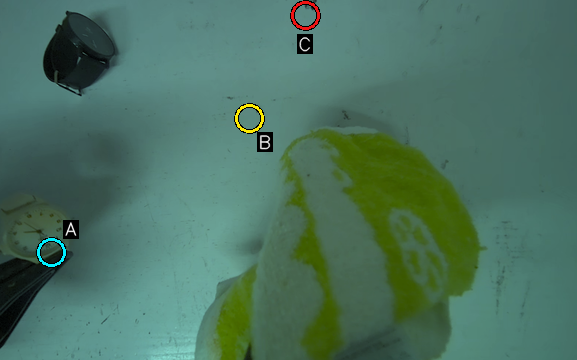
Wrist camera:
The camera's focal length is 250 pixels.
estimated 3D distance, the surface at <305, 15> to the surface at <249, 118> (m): 0.10
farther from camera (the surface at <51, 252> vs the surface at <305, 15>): surface at <305, 15>
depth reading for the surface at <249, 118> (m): 0.23
